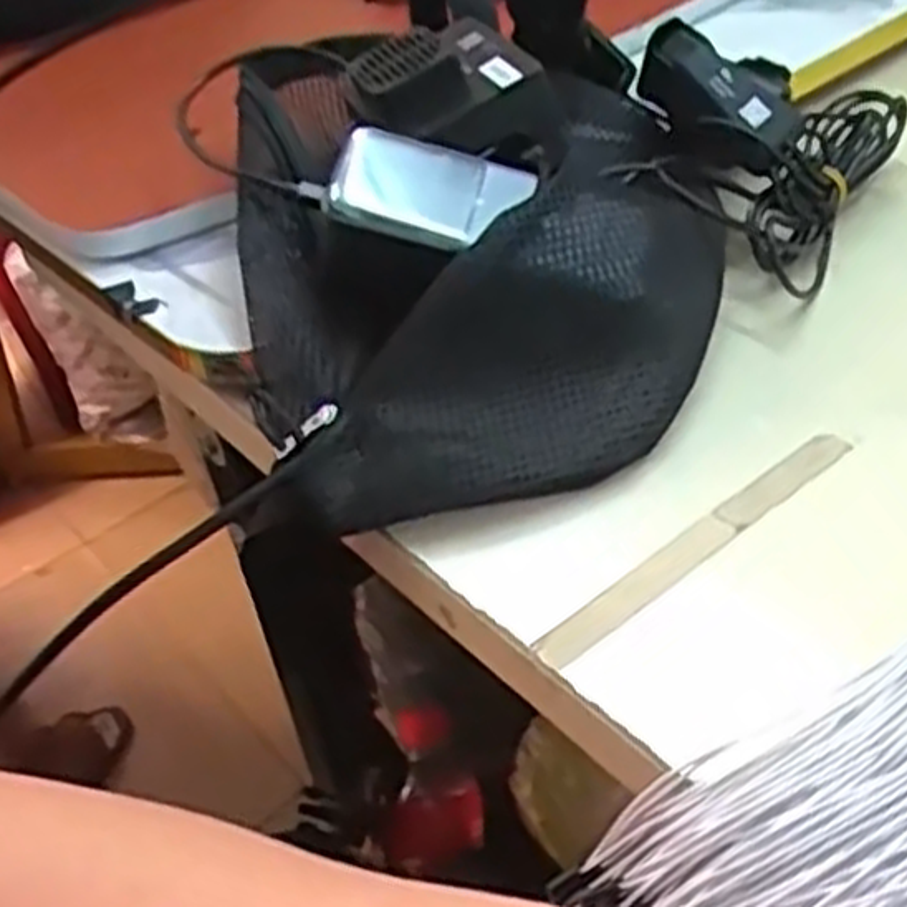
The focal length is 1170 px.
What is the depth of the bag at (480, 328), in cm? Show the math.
Endpoints: (242, 288), (722, 288)
True span ~ 19.8 cm
Apparent span = 722 - 242 = 480 px
Distance = focal length * true span / apparent span = 1170 * 19.8 / 480 = 48.3 cm
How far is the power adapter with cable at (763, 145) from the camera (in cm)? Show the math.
Endpoints: (639, 71), (891, 158)
True span ~ 12.1 cm
Apparent span = sqrt((891 - 639)**2 + (158 - 71)**2) = 267 px
Distance = focal length * true span / apparent span = 1170 * 12.1 / 267 = 53.0 cm
